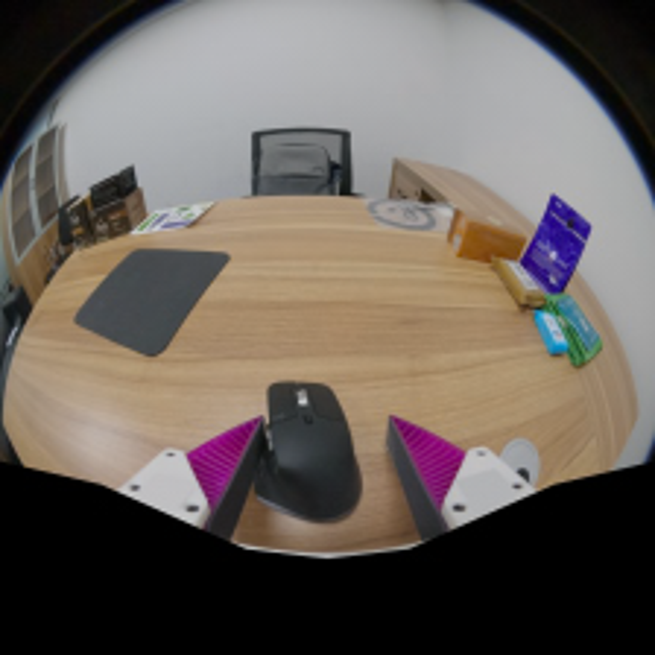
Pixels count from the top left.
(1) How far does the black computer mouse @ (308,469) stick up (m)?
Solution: 0.06 m
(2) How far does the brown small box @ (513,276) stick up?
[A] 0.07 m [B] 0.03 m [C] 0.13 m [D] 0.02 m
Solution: B
